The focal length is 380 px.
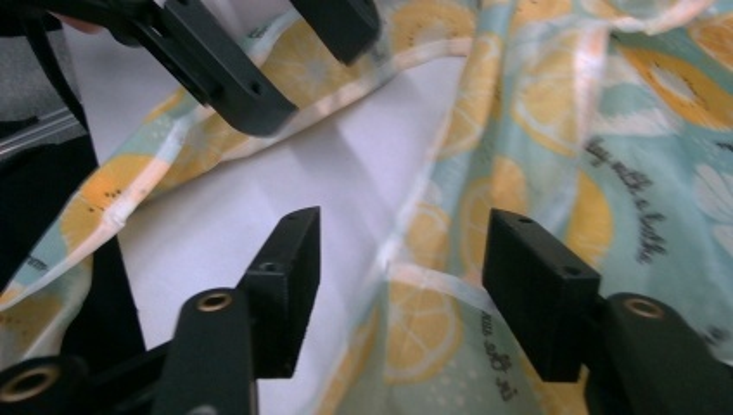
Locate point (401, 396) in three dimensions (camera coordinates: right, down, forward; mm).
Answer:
(11, 57, 112)

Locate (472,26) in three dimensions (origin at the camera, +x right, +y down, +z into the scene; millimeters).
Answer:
(52, -87, 181)

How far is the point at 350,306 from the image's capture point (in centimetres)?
13.1

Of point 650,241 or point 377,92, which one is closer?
point 650,241

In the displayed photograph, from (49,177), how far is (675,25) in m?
0.373

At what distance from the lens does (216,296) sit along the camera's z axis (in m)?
0.063

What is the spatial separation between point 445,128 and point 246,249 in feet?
0.310

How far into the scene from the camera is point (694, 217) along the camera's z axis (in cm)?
12.8

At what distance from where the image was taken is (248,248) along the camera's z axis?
146mm

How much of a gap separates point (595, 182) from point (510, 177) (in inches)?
1.22

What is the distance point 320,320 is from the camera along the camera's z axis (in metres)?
0.130

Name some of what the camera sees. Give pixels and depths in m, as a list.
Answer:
- cloth (604, 130): 0.150 m
- pale strap (436, 279): 0.120 m

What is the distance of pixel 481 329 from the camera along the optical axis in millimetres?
106

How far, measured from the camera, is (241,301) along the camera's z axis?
6.2 centimetres

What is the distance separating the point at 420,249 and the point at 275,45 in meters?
0.101

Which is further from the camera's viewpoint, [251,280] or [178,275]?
[178,275]

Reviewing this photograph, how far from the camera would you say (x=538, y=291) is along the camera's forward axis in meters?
0.075

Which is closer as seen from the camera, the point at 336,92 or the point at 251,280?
the point at 251,280
